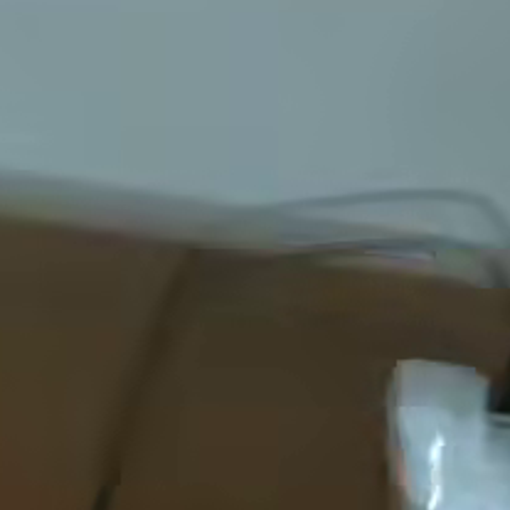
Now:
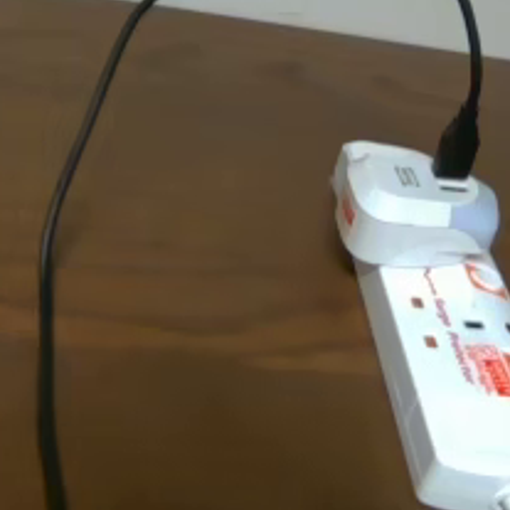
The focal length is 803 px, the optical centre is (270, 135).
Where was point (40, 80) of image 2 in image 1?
[104, 333]
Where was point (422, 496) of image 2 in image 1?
out of view
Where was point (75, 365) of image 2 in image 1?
out of view
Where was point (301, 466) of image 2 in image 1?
out of view
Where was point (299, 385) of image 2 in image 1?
out of view
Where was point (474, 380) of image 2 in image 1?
out of view
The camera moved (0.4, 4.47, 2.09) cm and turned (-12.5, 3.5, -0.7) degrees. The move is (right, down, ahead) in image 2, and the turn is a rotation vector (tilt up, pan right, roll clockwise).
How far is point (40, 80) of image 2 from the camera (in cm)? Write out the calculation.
Match in image 1: (104, 333)
Lens distortion: small
With the camera's turn undone = (104, 333) rotated by (12.5, -3.5, 0.7) degrees = (56, 153)
Parallax in y = 153 - 80 = 73 px
Pixels from centre = 153 - 135 = 18 px
Depth = (focal length * move down - pixels from centre * move ahead) / parallax = (803 * 4.47 - 18 * 2.09) / 73 = (3589.41 - 37.62) / 73 = 3551.79 / 73 = 48.7 cm
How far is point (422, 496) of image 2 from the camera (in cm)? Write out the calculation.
Match in image 1: out of view, so can't triangulate
Depth by eye ≈ 28.2 cm
